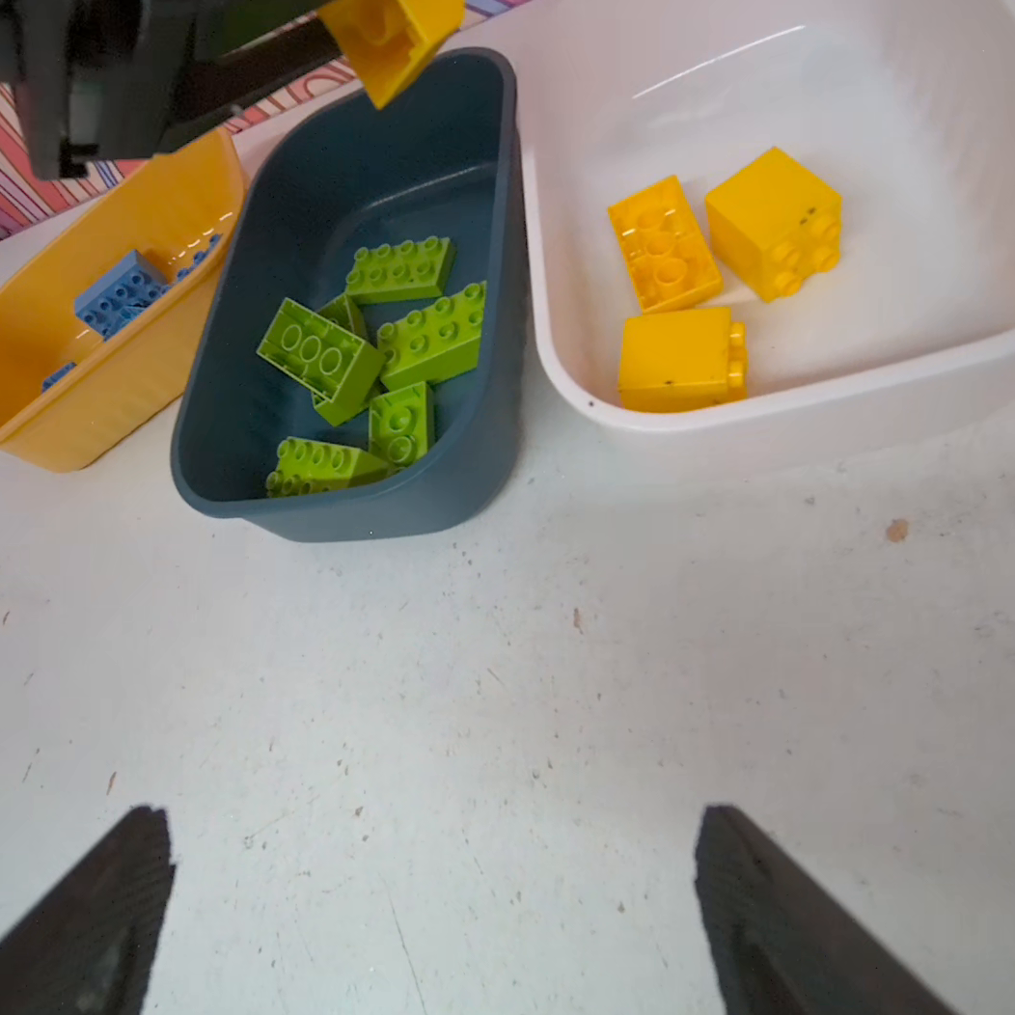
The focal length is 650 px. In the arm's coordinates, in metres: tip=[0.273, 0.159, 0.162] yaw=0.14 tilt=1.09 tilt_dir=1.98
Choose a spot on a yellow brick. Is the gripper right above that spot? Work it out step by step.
Yellow brick: at (670, 263)
Where the gripper would land: (634, 874)
Gap right in the image ≈ 0.058 m
Gap up in the image ≈ 0.207 m
Image right, in the arm's axes = (cos(yaw), sin(yaw)) = (cos(0.14), sin(0.14)) = (0.990, 0.140)
Image up, in the arm's axes = (-sin(yaw), cos(yaw)) = (-0.140, 0.990)
Move = gap right × image right + gap up × image up = 0.058 × (0.990, 0.140) + 0.207 × (-0.140, 0.990) = (0.028, 0.213) m
Goal = tip + move = (0.273, 0.159) + (0.028, 0.213) = (0.301, 0.372) m
Distance to move = √(0.028² + 0.213²) = 0.215 m
Lined up (within 0.02 m)? 0.215 ≥ 0.02, so no
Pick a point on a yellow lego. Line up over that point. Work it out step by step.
Yellow lego: at (773, 211)
Where the gripper would land: (634, 874)
Gap right in the image ≈ 0.098 m
Gap up in the image ≈ 0.202 m
Image right, in the arm's axes = (cos(yaw), sin(yaw)) = (cos(0.14), sin(0.14)) = (0.990, 0.140)
Image up, in the arm's axes = (-sin(yaw), cos(yaw)) = (-0.140, 0.990)
Move = gap right × image right + gap up × image up = 0.098 × (0.990, 0.140) + 0.202 × (-0.140, 0.990) = (0.069, 0.214) m
Goal = tip + move = (0.273, 0.159) + (0.069, 0.214) = (0.342, 0.373) m
Distance to move = √(0.069² + 0.214²) = 0.225 m
Lined up to begin with (within 0.02 m)? 0.225 ≥ 0.02, so no
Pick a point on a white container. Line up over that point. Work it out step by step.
White container: at (837, 30)
Where the gripper would land: (634, 874)
Gap right in the image ≈ 0.156 m
Gap up in the image ≈ 0.317 m
Image right, in the arm's axes = (cos(yaw), sin(yaw)) = (cos(0.14), sin(0.14)) = (0.990, 0.140)
Image up, in the arm's axes = (-sin(yaw), cos(yaw)) = (-0.140, 0.990)
Move = gap right × image right + gap up × image up = 0.156 × (0.990, 0.140) + 0.317 × (-0.140, 0.990) = (0.110, 0.336) m
Goal = tip + move = (0.273, 0.159) + (0.110, 0.336) = (0.383, 0.495) m
Distance to move = √(0.110² + 0.336²) = 0.354 m
Lined up to begin with (within 0.02 m)? 0.354 ≥ 0.02, so no
